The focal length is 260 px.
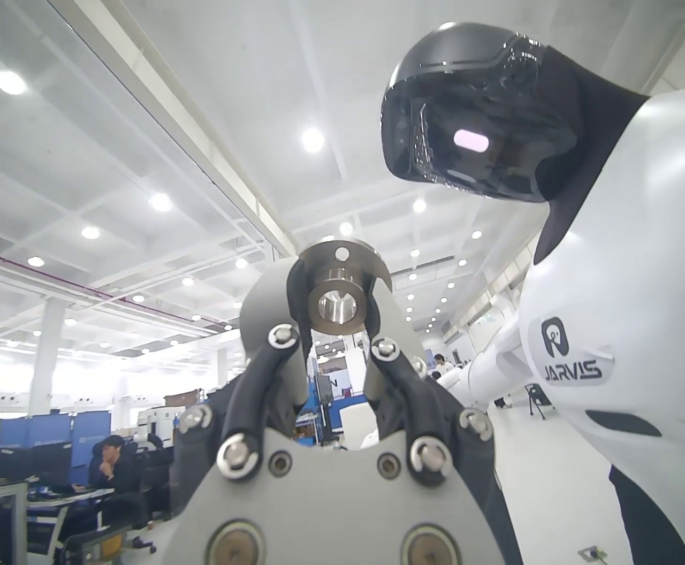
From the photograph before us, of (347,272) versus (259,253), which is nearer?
(347,272)

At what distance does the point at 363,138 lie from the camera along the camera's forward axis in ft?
14.142

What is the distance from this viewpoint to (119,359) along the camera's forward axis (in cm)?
698.2

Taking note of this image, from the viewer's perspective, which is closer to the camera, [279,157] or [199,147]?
[199,147]

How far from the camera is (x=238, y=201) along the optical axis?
166.02 inches

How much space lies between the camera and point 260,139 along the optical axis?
4.086m

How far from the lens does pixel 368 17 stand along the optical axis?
296.6cm

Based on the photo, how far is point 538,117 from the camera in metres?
0.227

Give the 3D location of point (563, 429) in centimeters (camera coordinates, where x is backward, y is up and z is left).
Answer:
(-337.4, -201.9, -323.8)

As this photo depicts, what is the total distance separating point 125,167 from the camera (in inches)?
147.51

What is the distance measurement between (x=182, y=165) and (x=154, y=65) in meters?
1.299

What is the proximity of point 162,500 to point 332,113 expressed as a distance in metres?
6.287

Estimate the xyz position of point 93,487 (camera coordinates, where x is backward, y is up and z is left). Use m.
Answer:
(-2.324, -2.030, 2.435)

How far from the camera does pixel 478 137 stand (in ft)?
0.862

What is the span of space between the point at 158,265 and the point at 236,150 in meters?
3.174

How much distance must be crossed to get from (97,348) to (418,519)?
966.4 cm

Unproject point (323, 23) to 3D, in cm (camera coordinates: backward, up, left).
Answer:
(-297.3, 324.4, 13.1)

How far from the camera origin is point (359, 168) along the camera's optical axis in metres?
4.782

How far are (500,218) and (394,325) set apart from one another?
7.733 m

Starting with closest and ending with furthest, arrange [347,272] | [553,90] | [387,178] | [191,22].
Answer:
[347,272] < [553,90] < [191,22] < [387,178]

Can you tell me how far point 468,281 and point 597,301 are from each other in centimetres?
894.0

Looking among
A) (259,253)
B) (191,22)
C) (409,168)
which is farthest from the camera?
(259,253)
